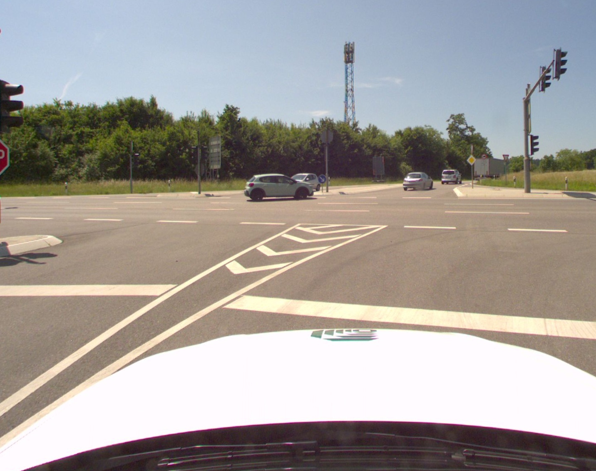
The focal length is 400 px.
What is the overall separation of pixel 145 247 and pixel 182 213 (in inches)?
313

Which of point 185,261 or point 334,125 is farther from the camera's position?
point 334,125

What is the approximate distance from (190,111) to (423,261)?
59.8 meters

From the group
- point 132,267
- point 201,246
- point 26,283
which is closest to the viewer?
point 26,283

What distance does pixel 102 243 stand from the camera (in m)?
10.2

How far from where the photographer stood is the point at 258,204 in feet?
68.6

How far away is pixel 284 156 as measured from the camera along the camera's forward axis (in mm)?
57735

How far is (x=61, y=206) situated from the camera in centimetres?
2262

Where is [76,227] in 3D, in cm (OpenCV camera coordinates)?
(-683, -33, 1350)

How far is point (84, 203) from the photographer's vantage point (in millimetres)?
24603

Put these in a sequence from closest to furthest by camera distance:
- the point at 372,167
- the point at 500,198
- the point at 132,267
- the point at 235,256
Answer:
the point at 132,267 → the point at 235,256 → the point at 500,198 → the point at 372,167

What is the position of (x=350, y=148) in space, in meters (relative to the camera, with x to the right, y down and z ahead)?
(8.76, -14.04, 64.38)

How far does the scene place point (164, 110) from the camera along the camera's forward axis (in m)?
59.9

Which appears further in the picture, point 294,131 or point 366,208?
point 294,131

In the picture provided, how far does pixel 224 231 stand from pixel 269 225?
5.25ft

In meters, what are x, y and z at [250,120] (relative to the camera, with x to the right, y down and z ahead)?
(-7.22, -17.65, 61.86)

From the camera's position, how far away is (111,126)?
56054 mm

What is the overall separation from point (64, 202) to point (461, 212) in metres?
22.9

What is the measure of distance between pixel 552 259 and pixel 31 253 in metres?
10.3

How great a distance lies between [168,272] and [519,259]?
6.10m

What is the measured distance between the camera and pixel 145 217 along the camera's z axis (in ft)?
53.0

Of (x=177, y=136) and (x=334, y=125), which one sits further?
(x=334, y=125)

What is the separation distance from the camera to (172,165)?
50154mm
